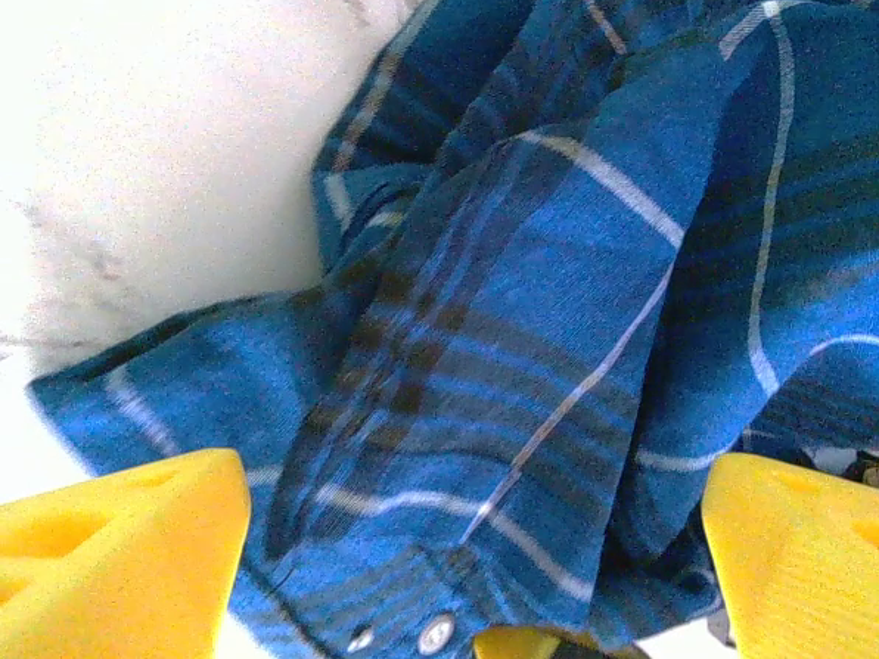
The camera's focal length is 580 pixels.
Q: Relative to the plaid cloth located at (643, 95), is the gripper positioned on the left or the right in this image?
A: left
Q: So in this frame, is the white button located at (437, 633) off to the right or the left of the gripper?
A: left
Q: Suppose the gripper extends 9 centimeters forward. Do the fingertips end up short of the point level with the plaid cloth located at (643, 95)? Answer yes or no.
A: no
Q: The plaid cloth located at (643, 95) doesn't move, so does the white button located at (437, 633) have to travel farther from the camera or closer to the camera to get to it?
A: closer
Q: In which vertical direction, as seen in the image, should the gripper move to get farther from the plaid cloth located at (643, 95)?
A: down
Q: To avoid the white button located at (437, 633), does the gripper need to move down or up in the image?
A: up
